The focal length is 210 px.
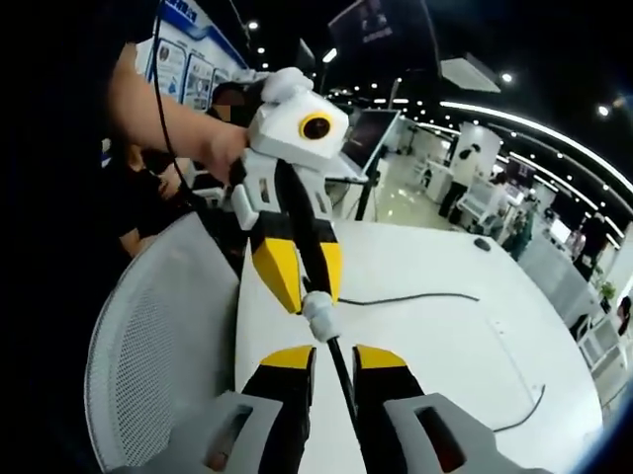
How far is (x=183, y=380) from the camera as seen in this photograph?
6.82 inches

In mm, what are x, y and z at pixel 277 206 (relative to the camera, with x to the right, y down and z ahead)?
(-35, -27, 145)

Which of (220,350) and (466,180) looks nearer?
(220,350)

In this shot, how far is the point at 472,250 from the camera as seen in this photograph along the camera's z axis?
0.72 m

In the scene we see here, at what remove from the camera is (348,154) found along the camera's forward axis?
2.411ft

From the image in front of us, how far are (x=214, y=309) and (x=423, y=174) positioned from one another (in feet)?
15.33

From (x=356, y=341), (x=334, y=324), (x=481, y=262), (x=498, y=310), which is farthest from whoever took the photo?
(x=481, y=262)

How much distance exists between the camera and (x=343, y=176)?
23.30 inches

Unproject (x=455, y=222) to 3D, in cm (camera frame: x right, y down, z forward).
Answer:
(218.1, -38.0, 302.8)

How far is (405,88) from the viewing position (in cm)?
389.0

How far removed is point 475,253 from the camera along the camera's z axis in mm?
702

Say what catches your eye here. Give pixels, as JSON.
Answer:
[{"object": "grey mesh chair", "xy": [157, 345]}, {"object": "black cable", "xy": [341, 370]}]

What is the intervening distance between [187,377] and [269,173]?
26.3 centimetres

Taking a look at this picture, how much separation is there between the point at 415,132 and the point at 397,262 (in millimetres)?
5712

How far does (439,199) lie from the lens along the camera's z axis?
11.820ft

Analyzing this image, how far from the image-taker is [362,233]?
63.2 cm

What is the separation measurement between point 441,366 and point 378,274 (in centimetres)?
26.2

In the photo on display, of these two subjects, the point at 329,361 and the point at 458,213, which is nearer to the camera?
the point at 329,361
